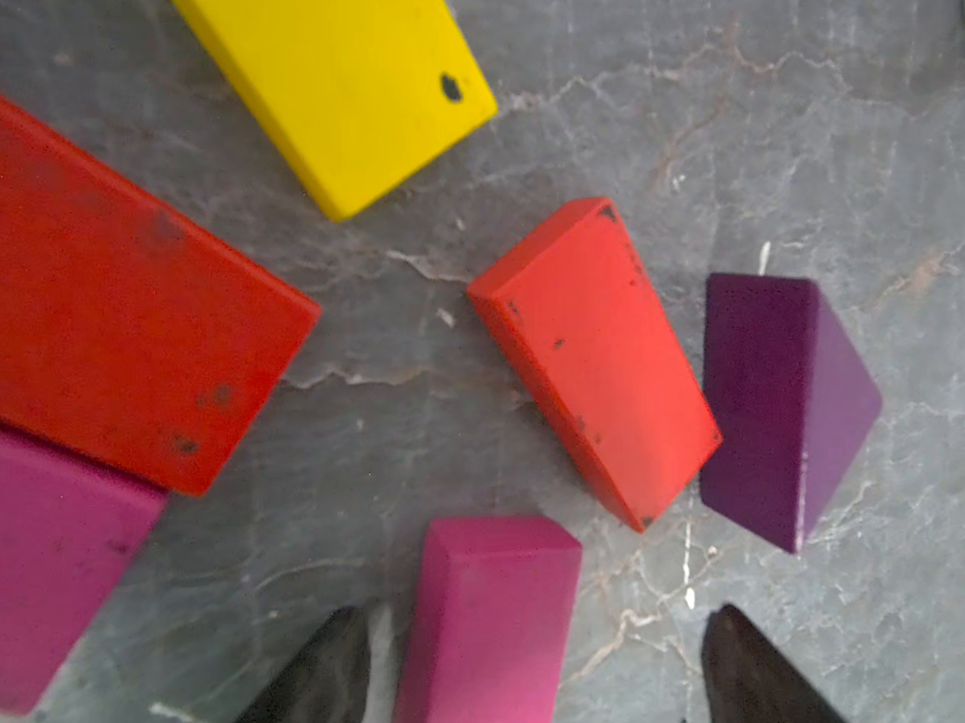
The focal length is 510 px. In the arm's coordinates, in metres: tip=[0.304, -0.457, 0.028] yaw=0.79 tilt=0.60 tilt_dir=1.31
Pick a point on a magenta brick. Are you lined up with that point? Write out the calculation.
Magenta brick: at (499, 565)
Where the gripper would land, going straight down: (524, 617)
Offset right in the picture ≈ -0.005 m
Offset up in the picture ≈ 0.012 m
Picture right, in the arm's axes = (cos(yaw), sin(yaw)) = (cos(0.79), sin(0.79)) = (0.704, 0.710)
Picture up, in the arm's axes = (-sin(yaw), cos(yaw)) = (-0.710, 0.704)
Move = offset right * picture right + offset up * picture up = -0.005 * (0.704, 0.710) + 0.012 * (-0.710, 0.704) = (-0.012, 0.005) m
New position = tip + move = (0.304, -0.457) + (-0.012, 0.005) = (0.292, -0.452) m
Length of the move = sqrt((-0.012)^2 + 0.005^2) = 0.013 m
Lined up (within 0.02 m)? 0.013 < 0.02, so yes
